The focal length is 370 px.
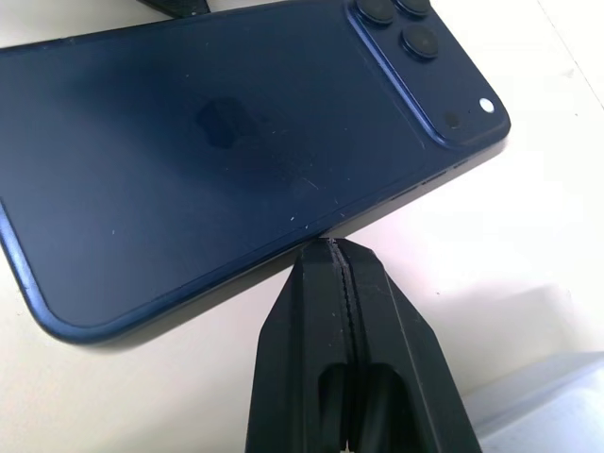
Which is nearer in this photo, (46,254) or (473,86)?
(46,254)

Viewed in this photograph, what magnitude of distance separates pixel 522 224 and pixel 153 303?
0.426 feet

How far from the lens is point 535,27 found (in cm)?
19.3

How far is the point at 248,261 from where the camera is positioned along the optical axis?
0.289 ft

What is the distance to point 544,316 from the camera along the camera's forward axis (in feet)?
0.41

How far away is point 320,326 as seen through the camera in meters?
0.06

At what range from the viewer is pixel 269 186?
9.4 centimetres

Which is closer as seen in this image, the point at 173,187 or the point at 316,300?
the point at 316,300

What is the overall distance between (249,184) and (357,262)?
1.35 inches

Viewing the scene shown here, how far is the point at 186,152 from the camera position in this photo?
92 mm

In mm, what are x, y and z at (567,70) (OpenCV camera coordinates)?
(138, -80, 187)

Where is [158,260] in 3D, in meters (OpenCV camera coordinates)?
(-0.031, 0.008, 0.082)

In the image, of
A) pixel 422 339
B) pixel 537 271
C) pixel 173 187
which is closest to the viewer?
pixel 422 339

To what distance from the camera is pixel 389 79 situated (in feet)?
0.41

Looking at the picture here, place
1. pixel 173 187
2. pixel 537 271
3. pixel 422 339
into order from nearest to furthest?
pixel 422 339
pixel 173 187
pixel 537 271

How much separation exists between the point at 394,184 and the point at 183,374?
7.6 cm

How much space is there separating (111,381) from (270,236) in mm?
50

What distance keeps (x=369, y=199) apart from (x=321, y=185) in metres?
0.01

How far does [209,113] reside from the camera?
98 millimetres

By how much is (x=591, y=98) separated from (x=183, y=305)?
21.5 centimetres

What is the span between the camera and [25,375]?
0.266 ft

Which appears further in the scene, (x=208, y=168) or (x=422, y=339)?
(x=208, y=168)

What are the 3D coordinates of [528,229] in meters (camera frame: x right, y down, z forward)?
(0.086, 0.001, 0.137)
